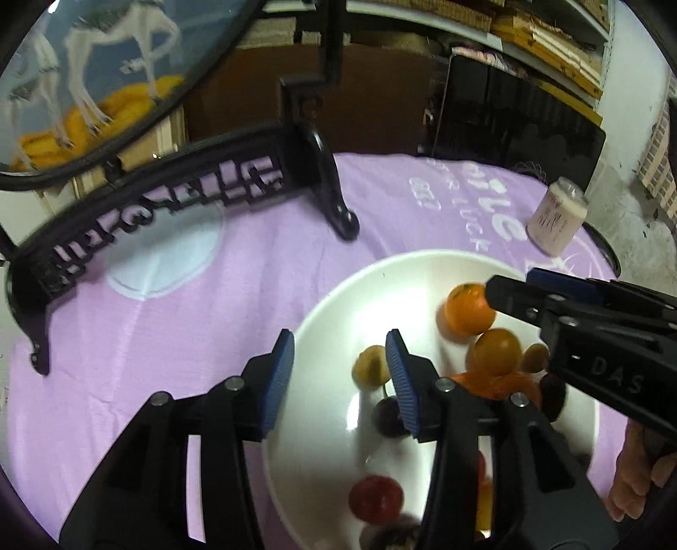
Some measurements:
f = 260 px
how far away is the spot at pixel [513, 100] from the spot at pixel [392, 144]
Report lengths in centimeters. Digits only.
141.9
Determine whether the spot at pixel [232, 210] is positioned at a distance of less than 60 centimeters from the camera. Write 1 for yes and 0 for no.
1
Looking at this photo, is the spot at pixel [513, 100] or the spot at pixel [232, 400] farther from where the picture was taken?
spot at pixel [513, 100]
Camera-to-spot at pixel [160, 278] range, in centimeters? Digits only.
20.5
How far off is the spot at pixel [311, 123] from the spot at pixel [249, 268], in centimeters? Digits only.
14.1
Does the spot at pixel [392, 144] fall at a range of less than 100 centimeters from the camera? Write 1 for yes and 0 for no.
1
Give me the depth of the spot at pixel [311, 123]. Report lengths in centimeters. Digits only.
20.6
